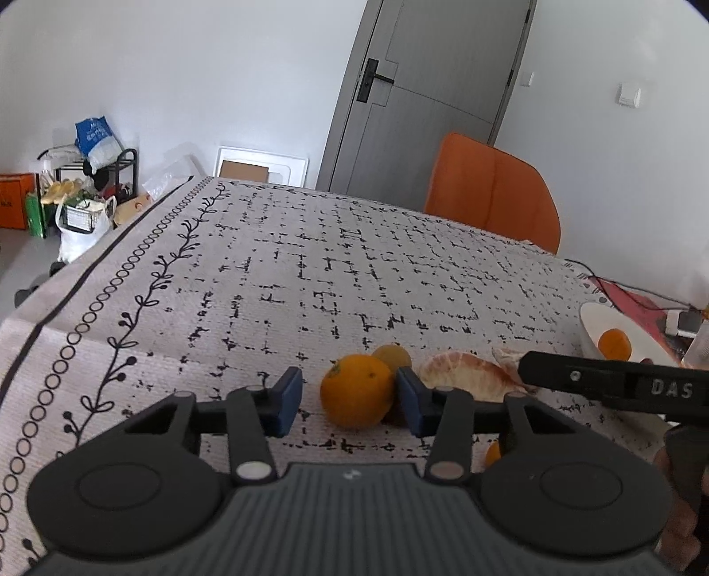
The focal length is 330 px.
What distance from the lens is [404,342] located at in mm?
229

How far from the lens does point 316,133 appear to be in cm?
148.0

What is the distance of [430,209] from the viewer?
681mm

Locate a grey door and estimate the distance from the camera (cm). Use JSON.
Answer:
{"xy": [426, 89], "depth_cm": 139.3}

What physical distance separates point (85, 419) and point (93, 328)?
6.6cm

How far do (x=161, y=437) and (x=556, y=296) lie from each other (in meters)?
0.461

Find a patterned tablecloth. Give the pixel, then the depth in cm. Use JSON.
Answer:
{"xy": [333, 275], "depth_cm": 27.4}

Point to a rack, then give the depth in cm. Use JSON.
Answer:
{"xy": [136, 171], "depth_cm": 139.5}

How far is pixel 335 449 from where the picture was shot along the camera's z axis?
147 millimetres

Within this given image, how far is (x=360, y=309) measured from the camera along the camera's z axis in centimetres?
24.2

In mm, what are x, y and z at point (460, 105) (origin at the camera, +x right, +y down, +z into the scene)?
(567, -998, 1455)

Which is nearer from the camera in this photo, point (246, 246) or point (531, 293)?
point (246, 246)

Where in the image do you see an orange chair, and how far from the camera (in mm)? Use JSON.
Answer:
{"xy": [492, 191], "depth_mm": 798}

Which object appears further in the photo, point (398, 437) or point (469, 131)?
point (469, 131)

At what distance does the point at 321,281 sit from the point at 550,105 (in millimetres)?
1553

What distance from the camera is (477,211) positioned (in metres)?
0.776

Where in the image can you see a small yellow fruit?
(392, 357)

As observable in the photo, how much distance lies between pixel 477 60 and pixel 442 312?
172.5 cm

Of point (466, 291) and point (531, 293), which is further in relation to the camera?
point (531, 293)

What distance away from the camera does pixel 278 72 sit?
127.6 cm

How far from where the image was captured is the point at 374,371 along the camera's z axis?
14.7 cm

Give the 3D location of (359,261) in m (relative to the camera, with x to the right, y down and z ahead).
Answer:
(0.007, -0.033, 0.310)
